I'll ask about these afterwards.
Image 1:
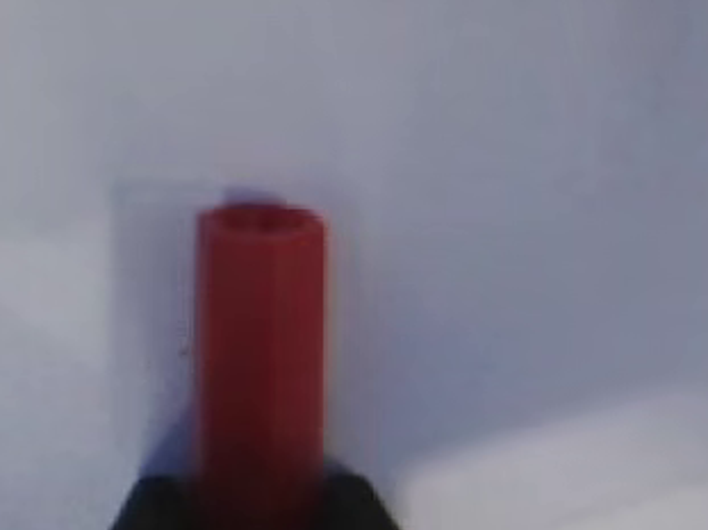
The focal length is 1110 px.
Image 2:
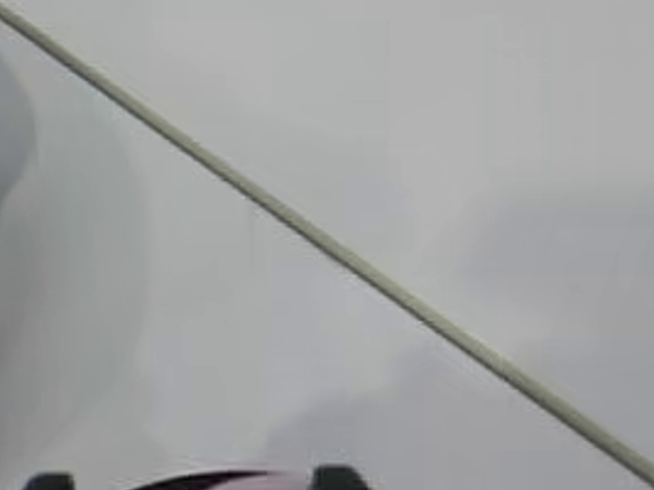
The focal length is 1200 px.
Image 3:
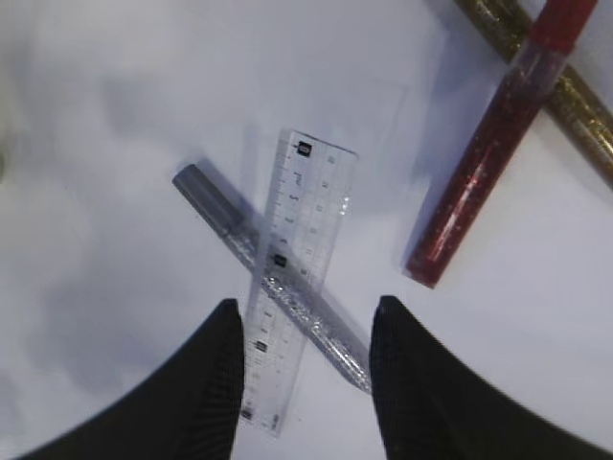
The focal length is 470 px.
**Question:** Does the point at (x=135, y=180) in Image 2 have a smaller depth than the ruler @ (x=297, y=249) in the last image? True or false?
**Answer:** False.

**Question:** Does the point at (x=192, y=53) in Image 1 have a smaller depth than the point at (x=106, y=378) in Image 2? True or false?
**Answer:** True.

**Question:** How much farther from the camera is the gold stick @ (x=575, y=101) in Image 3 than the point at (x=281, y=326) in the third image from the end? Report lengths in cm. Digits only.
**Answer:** 4.8

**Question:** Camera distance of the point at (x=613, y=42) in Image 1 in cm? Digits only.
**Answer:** 10.5

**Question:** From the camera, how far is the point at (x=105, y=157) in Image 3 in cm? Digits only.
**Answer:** 22.2

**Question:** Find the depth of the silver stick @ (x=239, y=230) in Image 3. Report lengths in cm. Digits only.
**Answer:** 20.4

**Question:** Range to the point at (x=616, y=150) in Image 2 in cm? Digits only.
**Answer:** 32.3

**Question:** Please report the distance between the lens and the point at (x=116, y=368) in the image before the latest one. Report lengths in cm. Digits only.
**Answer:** 29.6

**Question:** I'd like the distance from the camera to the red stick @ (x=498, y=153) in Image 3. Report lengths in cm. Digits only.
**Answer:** 15.7

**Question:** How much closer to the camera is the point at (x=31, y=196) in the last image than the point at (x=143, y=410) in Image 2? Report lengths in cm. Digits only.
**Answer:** 4.7

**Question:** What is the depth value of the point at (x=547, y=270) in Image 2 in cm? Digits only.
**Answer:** 30.5

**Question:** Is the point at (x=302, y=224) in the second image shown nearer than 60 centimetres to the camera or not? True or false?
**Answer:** True.

